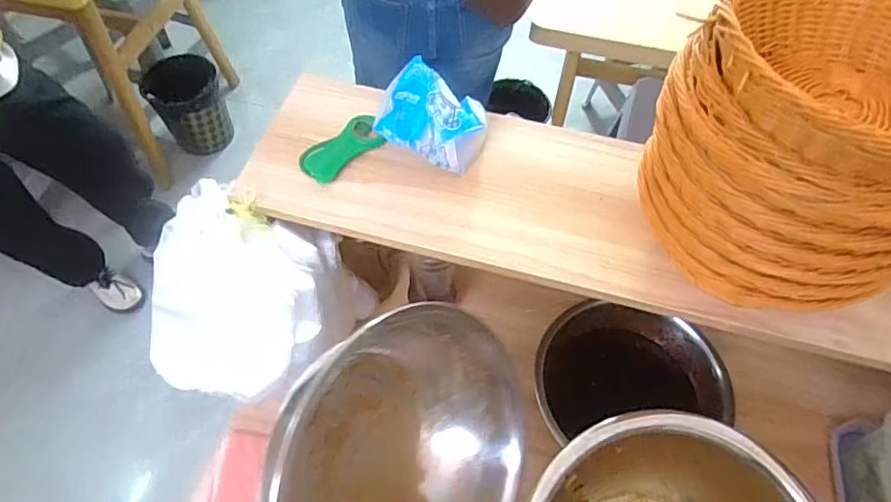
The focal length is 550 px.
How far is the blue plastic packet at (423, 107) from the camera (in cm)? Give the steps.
Opposite edges: (388, 86), (478, 155)
True size ≈ 11.8 cm
Size in pixels = √((478 - 388)² + (155 - 86)²) = 113 px
Depth = focal length × true size / size in pixels = 550 × 11.8 / 113 = 57.4 cm
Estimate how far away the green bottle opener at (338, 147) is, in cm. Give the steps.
Opposite edges: (300, 169), (375, 118)
True size ≈ 9.7 cm
Size in pixels = √((375 - 300)² + (169 - 118)²) = 91 px
Depth = focal length × true size / size in pixels = 550 × 9.7 / 91 = 58.6 cm
